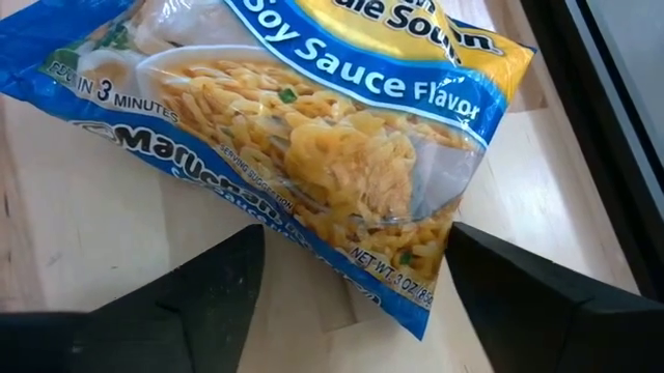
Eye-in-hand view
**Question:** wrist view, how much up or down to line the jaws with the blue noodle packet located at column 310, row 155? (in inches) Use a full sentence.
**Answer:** To bring the jaws onto the blue noodle packet located at column 310, row 155 vertically in the wrist view, the gripper should travel 1.3in up.

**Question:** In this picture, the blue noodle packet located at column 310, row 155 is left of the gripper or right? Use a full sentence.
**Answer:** To bring the tool in line with the blue noodle packet located at column 310, row 155, nudge it left.

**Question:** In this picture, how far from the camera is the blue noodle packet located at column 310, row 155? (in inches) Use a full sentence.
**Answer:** The distance between the camera and the blue noodle packet located at column 310, row 155 comes out to 3.5in.

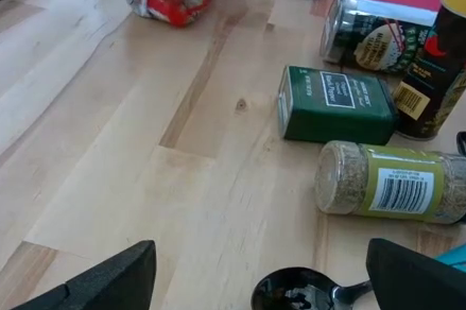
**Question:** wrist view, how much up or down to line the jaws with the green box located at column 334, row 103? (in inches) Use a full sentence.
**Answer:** To bring the jaws onto the green box vertically in the wrist view, the gripper should travel 1.3in up.

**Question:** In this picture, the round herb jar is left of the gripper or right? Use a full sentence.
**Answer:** To bring the tool in line with the round herb jar, nudge it right.

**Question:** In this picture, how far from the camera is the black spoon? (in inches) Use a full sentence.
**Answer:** The distance between the camera and the black spoon comes out to 6.2in.

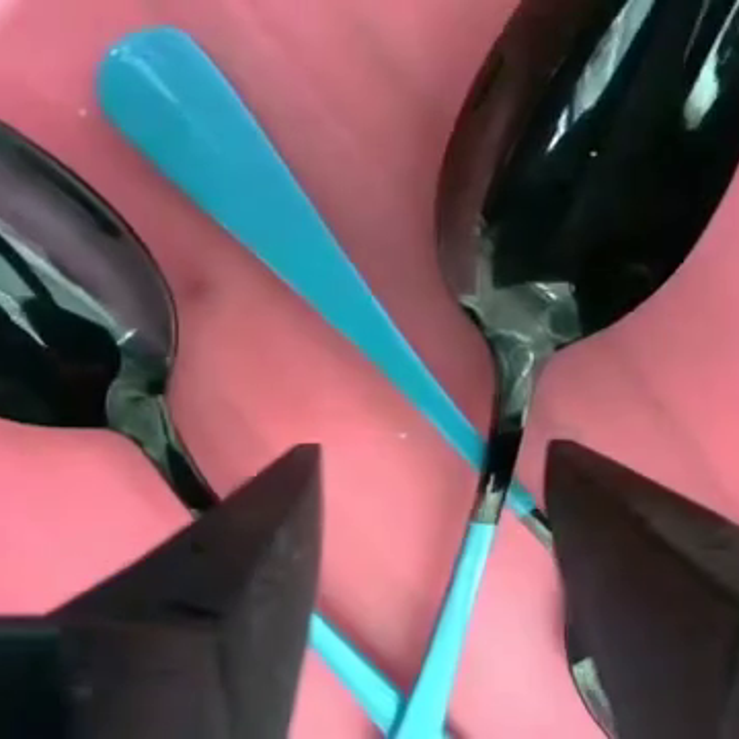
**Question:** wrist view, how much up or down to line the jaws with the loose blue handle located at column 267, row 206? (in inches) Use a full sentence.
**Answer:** To bring the jaws onto the loose blue handle located at column 267, row 206 vertically in the wrist view, the gripper should travel 1.6in up.

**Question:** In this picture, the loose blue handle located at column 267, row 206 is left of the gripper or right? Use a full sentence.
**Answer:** To bring the tool in line with the loose blue handle located at column 267, row 206, nudge it left.

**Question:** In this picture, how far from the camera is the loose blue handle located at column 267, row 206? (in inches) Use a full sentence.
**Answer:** The distance between the camera and the loose blue handle located at column 267, row 206 comes out to 4.3in.

